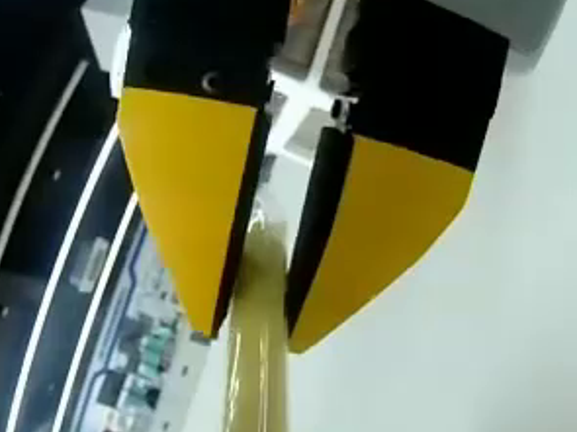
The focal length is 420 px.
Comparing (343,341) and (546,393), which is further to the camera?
(343,341)

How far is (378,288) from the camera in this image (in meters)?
0.07

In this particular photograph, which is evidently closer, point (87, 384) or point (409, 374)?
point (409, 374)

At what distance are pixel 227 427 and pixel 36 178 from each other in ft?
13.08

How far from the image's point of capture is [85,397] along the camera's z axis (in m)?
4.64

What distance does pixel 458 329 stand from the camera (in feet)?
0.52

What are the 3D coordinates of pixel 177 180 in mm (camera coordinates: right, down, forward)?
(-16, -5, 60)

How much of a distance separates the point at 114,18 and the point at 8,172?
154.7cm

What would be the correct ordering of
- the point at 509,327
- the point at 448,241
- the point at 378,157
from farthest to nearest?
1. the point at 448,241
2. the point at 509,327
3. the point at 378,157

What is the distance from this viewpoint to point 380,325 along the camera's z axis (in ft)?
0.74

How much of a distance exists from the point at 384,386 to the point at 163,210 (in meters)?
0.17

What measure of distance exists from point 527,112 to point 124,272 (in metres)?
5.48

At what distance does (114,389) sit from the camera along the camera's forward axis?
4.77m

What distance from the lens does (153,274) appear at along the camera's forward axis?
514.6cm

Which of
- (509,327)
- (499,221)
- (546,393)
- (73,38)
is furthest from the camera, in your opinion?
(73,38)

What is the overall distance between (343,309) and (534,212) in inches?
4.42

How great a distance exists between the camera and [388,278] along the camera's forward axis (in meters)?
0.07

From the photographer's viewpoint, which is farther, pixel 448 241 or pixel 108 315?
pixel 108 315

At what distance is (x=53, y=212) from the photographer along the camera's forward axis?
378.1cm

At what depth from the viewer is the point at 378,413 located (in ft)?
0.61

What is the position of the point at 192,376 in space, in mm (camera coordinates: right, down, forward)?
(-582, 987, 2380)

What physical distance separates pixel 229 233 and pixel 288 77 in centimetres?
26.9

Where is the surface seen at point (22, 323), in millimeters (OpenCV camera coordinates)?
(-2788, 1075, 3617)
